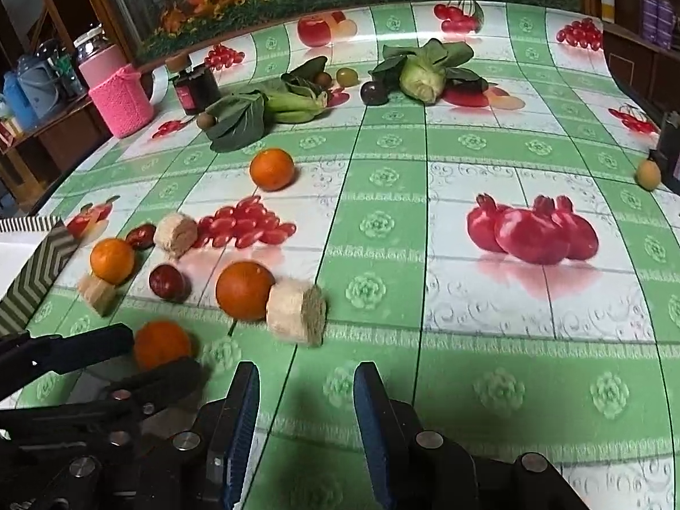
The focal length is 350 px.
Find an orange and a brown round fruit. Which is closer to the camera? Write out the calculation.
Orange: pixel (273, 165), depth: about 24.1 cm
Brown round fruit: pixel (245, 284), depth: about 17.0 cm
Compare the depths: 17.0 < 24.1
Closer: brown round fruit
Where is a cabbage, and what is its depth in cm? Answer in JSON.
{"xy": [419, 77], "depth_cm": 28.2}
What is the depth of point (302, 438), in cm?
14.0
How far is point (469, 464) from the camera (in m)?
0.068
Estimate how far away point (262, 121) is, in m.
0.310
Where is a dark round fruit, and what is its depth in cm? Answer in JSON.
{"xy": [168, 284], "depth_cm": 20.1}
